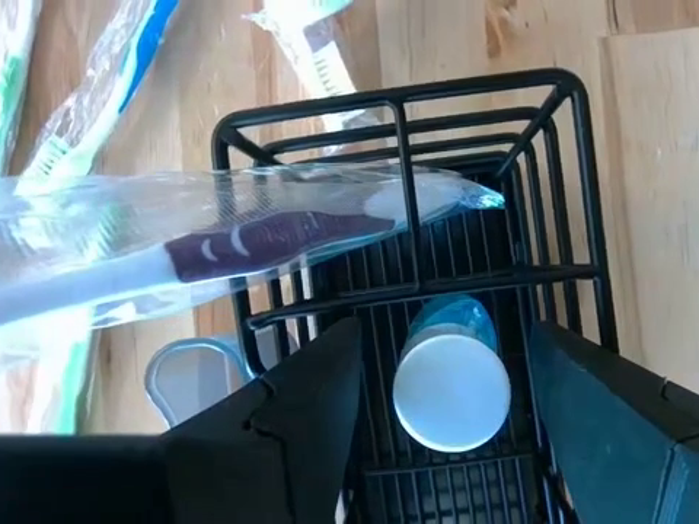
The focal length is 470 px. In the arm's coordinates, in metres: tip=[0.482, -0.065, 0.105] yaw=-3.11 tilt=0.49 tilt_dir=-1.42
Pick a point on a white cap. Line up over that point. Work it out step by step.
White cap: at (453, 392)
Spot straight below the gripper: (447, 348)
Gap right in the image ≈ 0.001 m
Gap up in the image ≈ -0.006 m
Image right, in the arm's axes = (cos(yaw), sin(yaw)) = (cos(-3.11), sin(-3.11)) = (-1.000, -0.032)
Image up, in the arm's axes = (-sin(yaw), cos(yaw)) = (0.032, -1.000)
Move = gap right · image right + gap up · image up = 0.001 · (-1.000, -0.032) + (-0.006) · (0.032, -1.000) = (-0.001, 0.006) m
Goal = tip + move = (0.482, -0.065) + (-0.001, 0.006) = (0.481, -0.059) m
Distance to move = √((-0.001)² + 0.006²) = 0.006 m
Lined up before moving (within 0.02 m)? 0.006 < 0.02, so yes
